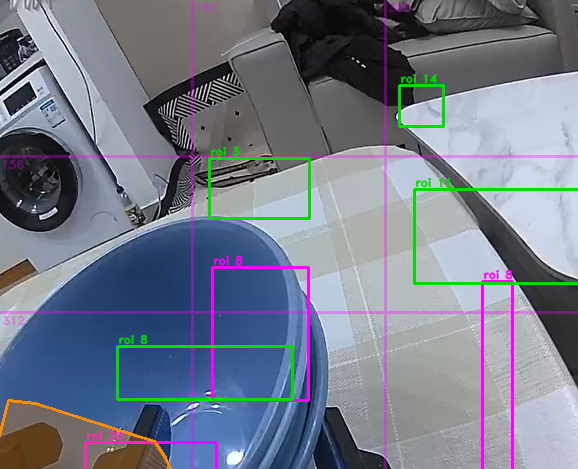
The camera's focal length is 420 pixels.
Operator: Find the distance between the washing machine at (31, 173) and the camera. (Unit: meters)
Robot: About 1.81 m.
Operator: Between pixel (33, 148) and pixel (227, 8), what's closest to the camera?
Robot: Pixel (33, 148).
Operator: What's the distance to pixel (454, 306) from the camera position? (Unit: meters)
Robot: About 0.27 m.
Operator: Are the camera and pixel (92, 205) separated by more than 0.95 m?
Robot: Yep.
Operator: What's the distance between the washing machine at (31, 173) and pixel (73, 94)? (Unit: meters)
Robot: About 0.53 m.
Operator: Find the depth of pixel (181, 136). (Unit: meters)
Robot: About 2.29 m.
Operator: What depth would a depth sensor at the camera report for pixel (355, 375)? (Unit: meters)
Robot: About 0.25 m.
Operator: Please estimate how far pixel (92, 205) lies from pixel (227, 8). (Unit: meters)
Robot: About 1.24 m.
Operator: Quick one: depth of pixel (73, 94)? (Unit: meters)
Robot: About 1.57 m.
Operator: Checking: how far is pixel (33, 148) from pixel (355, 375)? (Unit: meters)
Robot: About 1.98 m.
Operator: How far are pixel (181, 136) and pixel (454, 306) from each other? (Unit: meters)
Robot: About 2.23 m.
